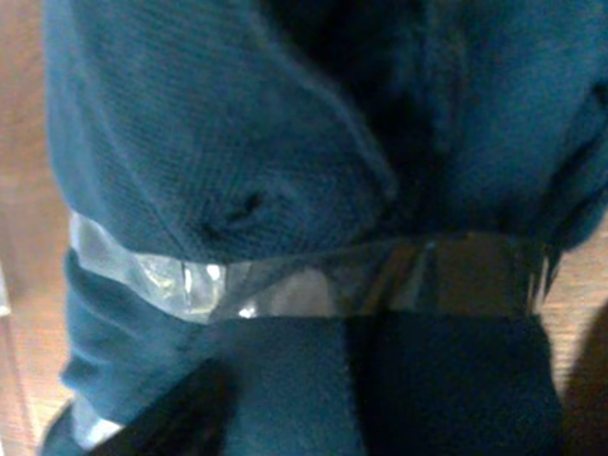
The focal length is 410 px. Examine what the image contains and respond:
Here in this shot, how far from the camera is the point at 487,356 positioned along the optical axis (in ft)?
0.21

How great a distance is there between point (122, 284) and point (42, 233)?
13.1cm

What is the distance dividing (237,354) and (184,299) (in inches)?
0.61

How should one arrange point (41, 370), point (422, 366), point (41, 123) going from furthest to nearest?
1. point (41, 370)
2. point (41, 123)
3. point (422, 366)

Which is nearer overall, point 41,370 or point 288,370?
point 288,370

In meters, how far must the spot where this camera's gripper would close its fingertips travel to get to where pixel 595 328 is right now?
0.07

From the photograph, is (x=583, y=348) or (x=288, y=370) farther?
(x=583, y=348)

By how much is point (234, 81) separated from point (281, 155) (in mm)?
14

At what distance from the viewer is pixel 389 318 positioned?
71 mm

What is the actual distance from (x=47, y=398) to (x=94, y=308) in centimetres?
14.8

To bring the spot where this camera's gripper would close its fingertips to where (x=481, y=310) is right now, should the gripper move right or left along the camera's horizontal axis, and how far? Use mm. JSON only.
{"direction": "right", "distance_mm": 24}

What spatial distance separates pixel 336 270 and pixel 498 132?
39mm

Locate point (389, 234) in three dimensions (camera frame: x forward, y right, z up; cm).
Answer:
(7.3, 1.6, -0.1)

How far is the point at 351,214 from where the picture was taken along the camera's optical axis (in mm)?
71

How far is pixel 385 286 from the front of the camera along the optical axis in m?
0.07

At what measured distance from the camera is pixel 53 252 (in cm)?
19.0

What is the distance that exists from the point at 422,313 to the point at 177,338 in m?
0.05

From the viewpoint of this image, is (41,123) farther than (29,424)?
No

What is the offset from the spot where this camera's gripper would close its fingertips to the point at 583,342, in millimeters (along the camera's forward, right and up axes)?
(2, 62, 6)

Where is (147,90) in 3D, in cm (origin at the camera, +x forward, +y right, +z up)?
(7.2, -2.6, 2.3)

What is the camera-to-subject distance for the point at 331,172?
71 millimetres

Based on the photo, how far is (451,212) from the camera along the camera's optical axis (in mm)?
75

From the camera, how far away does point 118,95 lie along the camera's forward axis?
74mm

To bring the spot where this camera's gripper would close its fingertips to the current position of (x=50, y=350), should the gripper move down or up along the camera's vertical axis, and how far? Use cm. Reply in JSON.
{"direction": "down", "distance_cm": 2.3}

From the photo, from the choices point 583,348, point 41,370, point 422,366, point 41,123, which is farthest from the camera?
point 41,370

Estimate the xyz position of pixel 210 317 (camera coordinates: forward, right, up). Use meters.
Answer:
(0.078, -0.017, -0.016)

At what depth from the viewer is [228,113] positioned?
0.231 feet
